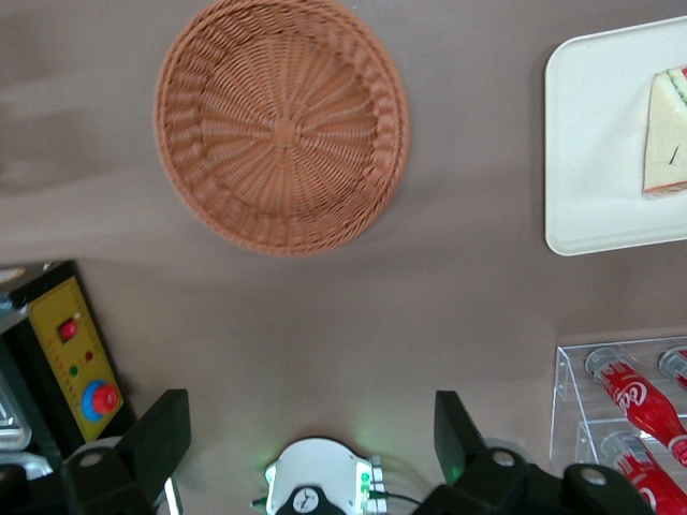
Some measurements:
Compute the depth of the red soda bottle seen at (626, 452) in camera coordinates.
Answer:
21.0 inches
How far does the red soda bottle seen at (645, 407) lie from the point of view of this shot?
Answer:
20.4 inches
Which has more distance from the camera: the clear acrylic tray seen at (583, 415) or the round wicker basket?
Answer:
The clear acrylic tray
